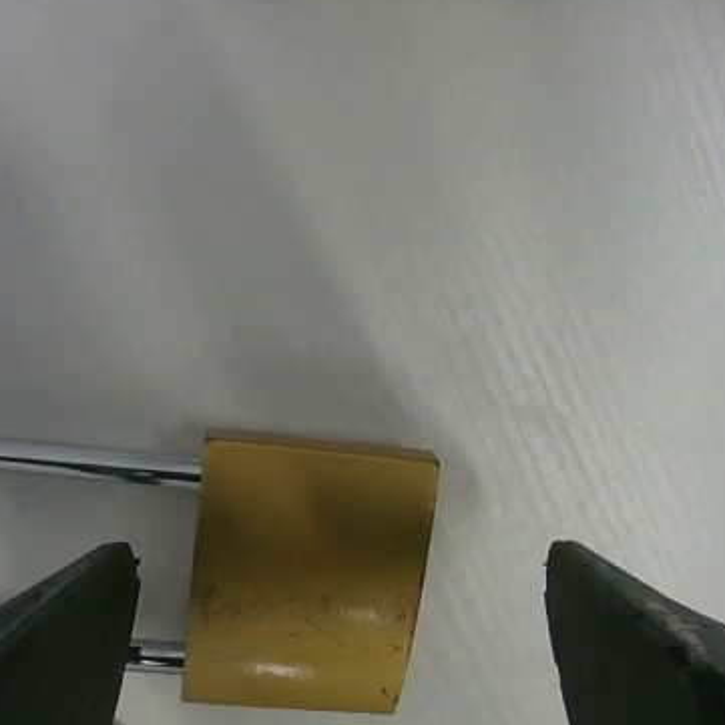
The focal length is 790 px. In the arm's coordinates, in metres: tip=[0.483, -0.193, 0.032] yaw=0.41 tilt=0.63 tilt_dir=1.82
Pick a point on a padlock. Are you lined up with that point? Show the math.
Padlock: pixel (312, 539)
Spot straight below the gripper: (336, 551)
Offset right in the image: about -0.005 m
Offset up in the image: about 0.002 m
Image right, in the arm's axes = (cos(yaw), sin(yaw)) = (cos(0.41), sin(0.41)) = (0.917, 0.399)
Image up, in the arm's axes = (-sin(yaw), cos(yaw)) = (-0.399, 0.917)
Move = offset right * image right + offset up * image up = -0.005 * (0.917, 0.399) + 0.002 * (-0.399, 0.917) = (-0.005, 0.000) m
Goal = tip + move = (0.483, -0.193) + (-0.005, 0.000) = (0.478, -0.193) m
Distance to move = sqrt((-0.005)^2 + 0.000^2) = 0.005 m
Lined up (within 0.02 m)? 0.005 < 0.02, so yes
